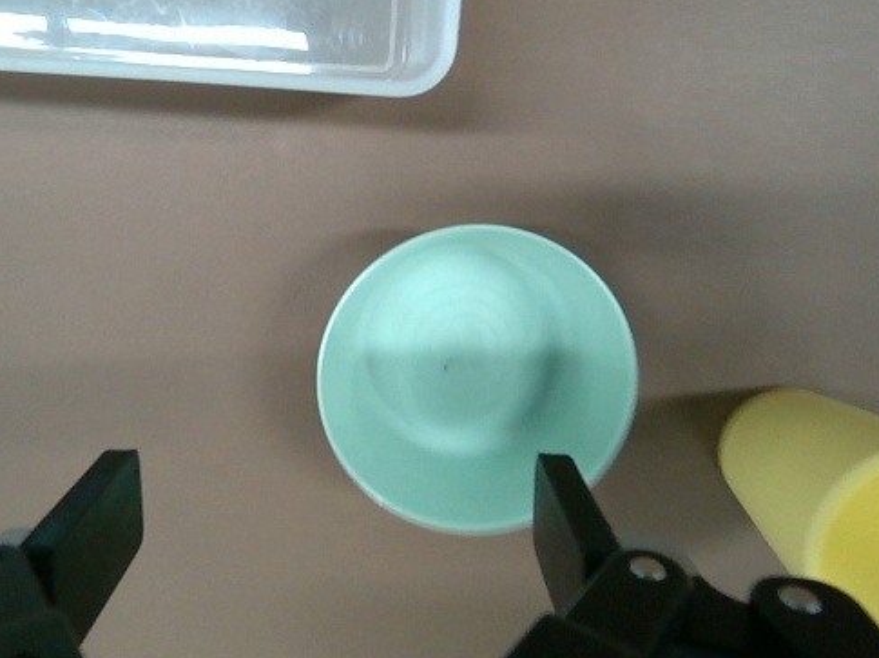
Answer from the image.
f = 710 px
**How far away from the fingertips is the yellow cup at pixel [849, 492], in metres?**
The gap between the jaw tips and the yellow cup at pixel [849, 492] is about 0.181 metres.

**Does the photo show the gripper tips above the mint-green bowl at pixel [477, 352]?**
No.

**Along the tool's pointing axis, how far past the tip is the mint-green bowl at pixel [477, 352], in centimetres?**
The approach-axis offset between the TCP and the mint-green bowl at pixel [477, 352] is 14.1 centimetres.

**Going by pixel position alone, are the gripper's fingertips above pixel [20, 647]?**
Yes.

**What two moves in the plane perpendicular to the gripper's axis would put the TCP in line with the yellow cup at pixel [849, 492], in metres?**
The in-plane displacement from the gripper axis to the yellow cup at pixel [849, 492] amounts to 0.166 metres to the right and 0.030 metres down.

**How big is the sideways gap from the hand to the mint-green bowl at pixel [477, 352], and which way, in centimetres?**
Lining my fingers up with the mint-green bowl at pixel [477, 352] takes a sideways move of 5.2 centimetres to the right.

